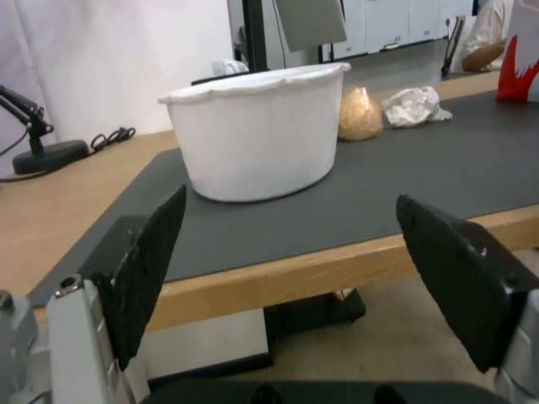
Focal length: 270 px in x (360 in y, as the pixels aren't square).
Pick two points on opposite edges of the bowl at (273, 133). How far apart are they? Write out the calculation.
Physical span ≈ 17.6 cm
Opposite edges: (180, 148), (337, 124)
Span in the image = sqrt((337 - 180)^2 + (148 - 124)^2) = 159 px
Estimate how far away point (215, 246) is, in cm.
23.3
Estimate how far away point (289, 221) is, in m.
0.249
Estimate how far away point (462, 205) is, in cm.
23.2
